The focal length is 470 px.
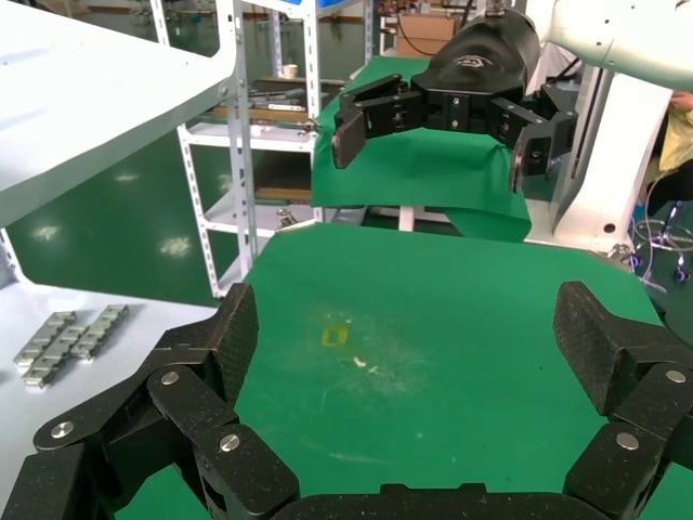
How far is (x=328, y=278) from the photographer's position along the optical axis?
0.69m

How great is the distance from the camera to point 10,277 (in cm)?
84.3

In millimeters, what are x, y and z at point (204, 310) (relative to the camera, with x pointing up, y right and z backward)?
(-86, -241, -814)

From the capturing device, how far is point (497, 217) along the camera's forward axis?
4.399ft

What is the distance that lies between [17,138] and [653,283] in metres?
2.42

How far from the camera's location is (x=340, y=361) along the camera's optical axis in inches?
21.71

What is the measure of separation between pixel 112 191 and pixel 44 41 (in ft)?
7.44

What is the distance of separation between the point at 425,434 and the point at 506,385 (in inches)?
4.77

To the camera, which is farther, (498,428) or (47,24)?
(47,24)

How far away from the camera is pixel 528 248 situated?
30.60 inches

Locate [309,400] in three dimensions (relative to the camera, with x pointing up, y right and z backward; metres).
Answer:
(-0.150, -0.039, -0.503)

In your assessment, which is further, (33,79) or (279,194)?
(279,194)

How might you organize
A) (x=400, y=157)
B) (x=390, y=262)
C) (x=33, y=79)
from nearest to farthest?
(x=33, y=79) → (x=390, y=262) → (x=400, y=157)

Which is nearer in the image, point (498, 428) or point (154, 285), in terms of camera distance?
point (498, 428)

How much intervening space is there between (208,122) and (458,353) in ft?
4.45

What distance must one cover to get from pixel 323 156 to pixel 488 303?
33.36 inches

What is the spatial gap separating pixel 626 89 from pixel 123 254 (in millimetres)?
2094

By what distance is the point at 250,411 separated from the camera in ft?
1.60

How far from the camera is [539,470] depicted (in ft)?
1.43

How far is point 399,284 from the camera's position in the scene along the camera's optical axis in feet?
2.22

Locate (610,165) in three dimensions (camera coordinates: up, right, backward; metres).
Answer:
(0.331, 0.920, -1.592)

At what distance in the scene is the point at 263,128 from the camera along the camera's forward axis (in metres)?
1.55

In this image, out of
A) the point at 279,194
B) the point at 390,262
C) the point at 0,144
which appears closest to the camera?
the point at 0,144
